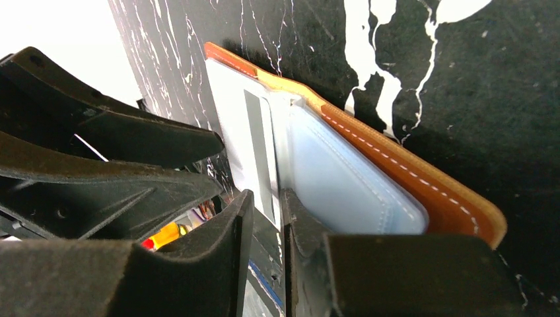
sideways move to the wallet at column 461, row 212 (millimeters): 46 right
